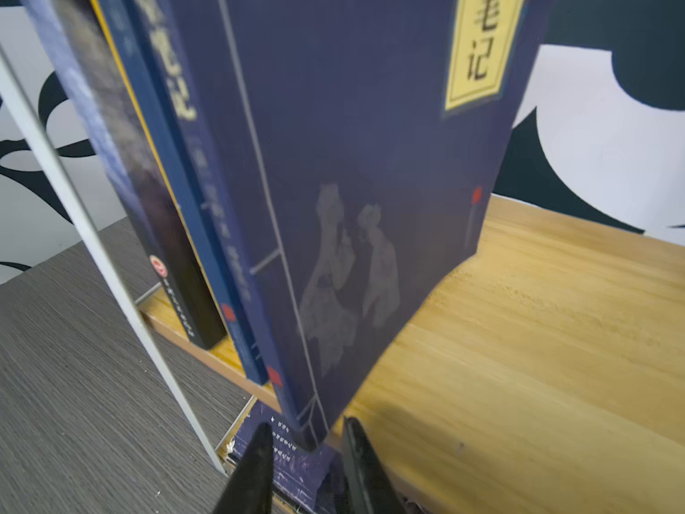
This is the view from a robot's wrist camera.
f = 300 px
Q1. How far is the surface at (61,409) from where the picture was taken?
A1. About 0.279 m.

Q2. dist the surface at (466,112) to the surface at (198,510)?
A2. About 0.325 m.

Q3. The surface at (573,138) is it farther from camera than the surface at (198,510)?
A3. Yes.

Q4. How far are the surface at (61,409) and the surface at (164,163) from each other?
A4. About 0.363 m.

Q5. At what distance from the camera does the surface at (164,163) appear?
A5. About 0.070 m.

Q6. the depth at the surface at (466,112)?
A6. About 0.121 m.

Q7. Which one's nearer, the surface at (512,23) or the surface at (4,387)?
A7. The surface at (512,23).

